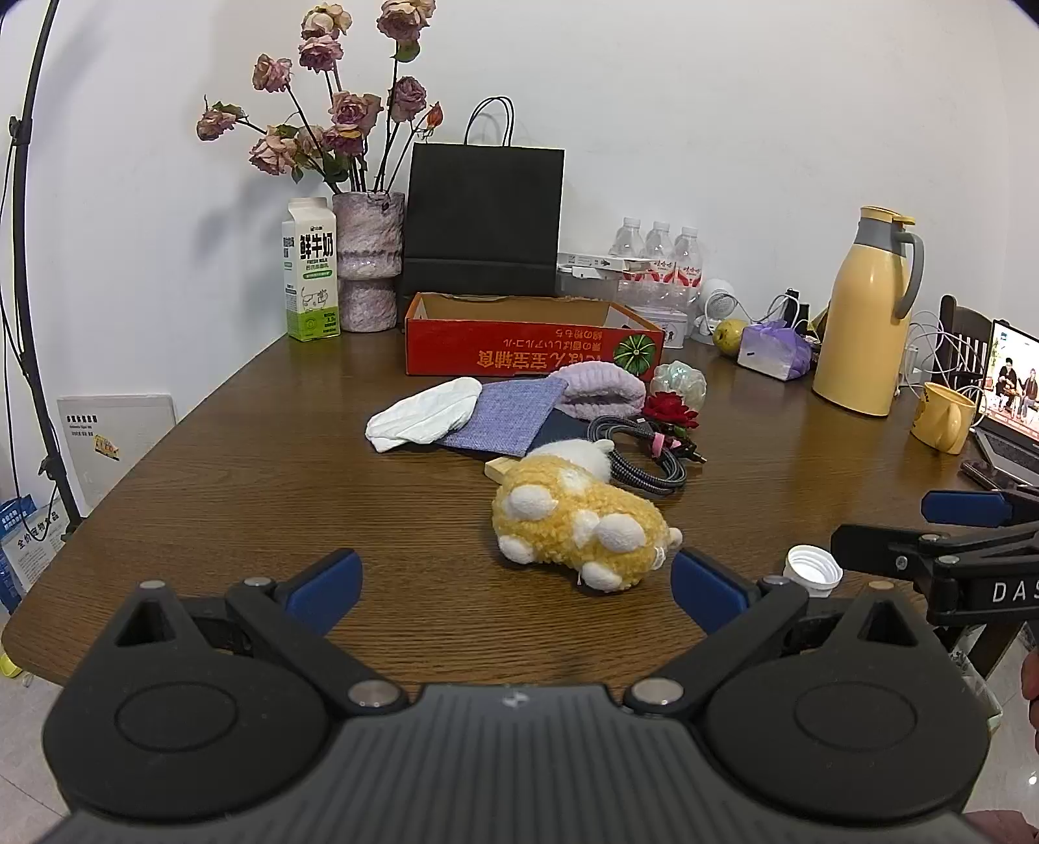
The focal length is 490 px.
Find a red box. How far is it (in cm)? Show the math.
Location: (456, 335)
Opposite edges: (405, 333), (663, 340)
Size in pixels = √((663 - 405)² + (340 - 333)²) = 258 px
Physical size ≈ 32.6 cm
Depth = focal length × physical size / size in pixels = 490 × 32.6 / 258 = 61.9 cm
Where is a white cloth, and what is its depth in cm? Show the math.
Location: (441, 408)
Opposite edges: (369, 439), (477, 397)
Size in pixels = √((477 - 369)² + (439 - 397)²) = 116 px
Physical size ≈ 10.2 cm
Depth = focal length × physical size / size in pixels = 490 × 10.2 / 116 = 43.1 cm
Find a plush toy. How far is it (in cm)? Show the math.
Location: (557, 505)
Opposite edges: (526, 456), (626, 588)
Size in pixels = √((626 - 526)² + (588 - 456)²) = 166 px
Physical size ≈ 9.6 cm
Depth = focal length × physical size / size in pixels = 490 × 9.6 / 166 = 28.3 cm
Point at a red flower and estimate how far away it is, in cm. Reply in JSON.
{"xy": [665, 408], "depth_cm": 45.9}
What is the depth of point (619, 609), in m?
0.253
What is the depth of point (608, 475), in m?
0.324
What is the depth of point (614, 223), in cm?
86.7
